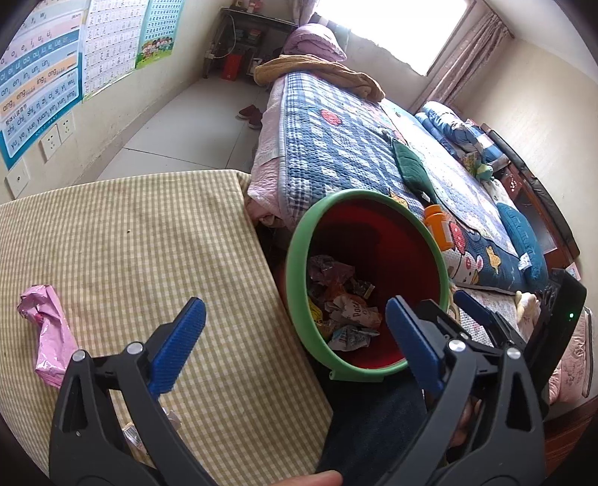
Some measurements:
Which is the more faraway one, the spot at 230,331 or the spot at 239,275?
The spot at 239,275 is farther.

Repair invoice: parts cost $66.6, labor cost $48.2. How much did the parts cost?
The parts cost $66.6.

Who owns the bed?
The photo can't tell me who owns the bed.

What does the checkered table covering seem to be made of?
It seems to be made of woven fabric.

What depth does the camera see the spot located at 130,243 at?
Somewhere near 0.254m.

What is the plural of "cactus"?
The plural of "cactus" is "cacti" or "cactuses".

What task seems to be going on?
Clearing wrappers into a bin

